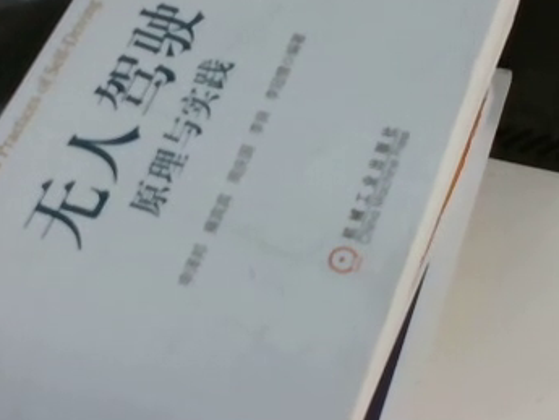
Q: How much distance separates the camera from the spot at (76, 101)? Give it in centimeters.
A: 23.4
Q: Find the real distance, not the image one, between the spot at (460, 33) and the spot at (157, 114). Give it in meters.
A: 0.076
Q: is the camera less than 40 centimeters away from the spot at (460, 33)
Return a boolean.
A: true
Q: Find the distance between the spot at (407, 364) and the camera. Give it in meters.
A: 0.279
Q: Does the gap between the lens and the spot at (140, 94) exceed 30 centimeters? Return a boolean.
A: false
